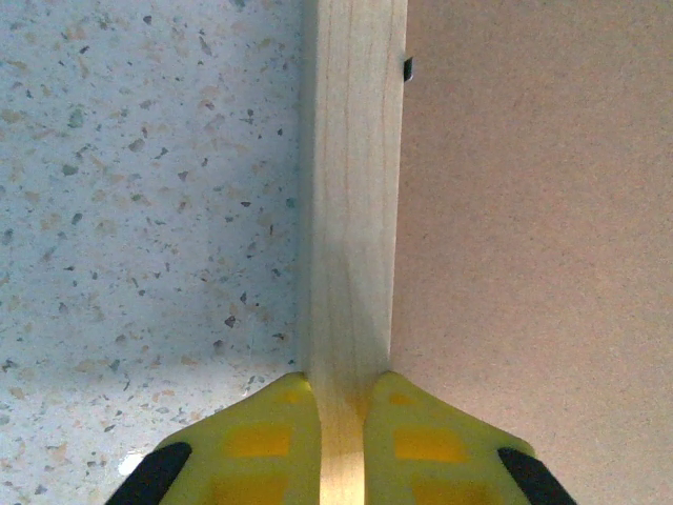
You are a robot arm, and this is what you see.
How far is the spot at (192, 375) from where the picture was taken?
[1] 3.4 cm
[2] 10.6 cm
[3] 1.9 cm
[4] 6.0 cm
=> 2
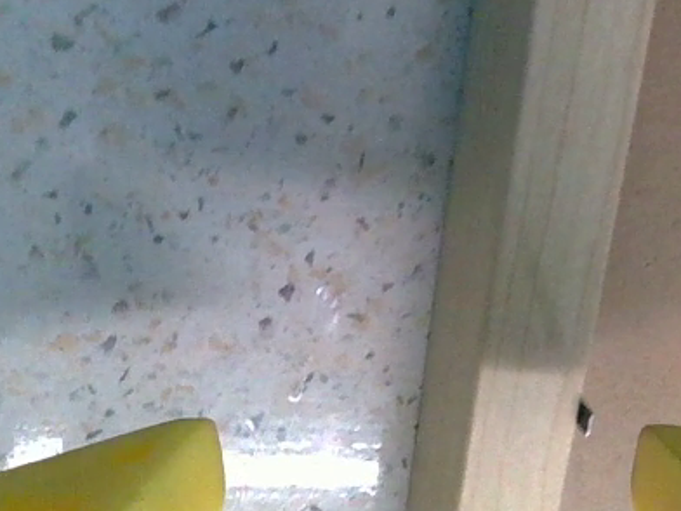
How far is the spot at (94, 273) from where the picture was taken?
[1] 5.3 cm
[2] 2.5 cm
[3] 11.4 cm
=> 3
